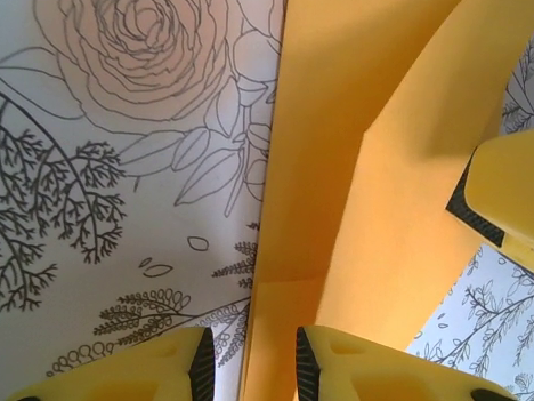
What left/right and up/down correction puts the orange-yellow paper sheet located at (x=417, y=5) dead ahead of the jaws (m)?
Right by 0.042 m, then up by 0.063 m.

How far is the orange-yellow paper sheet beyond where the jaws currently end, along the gripper axis (m)?
Approx. 0.054 m.

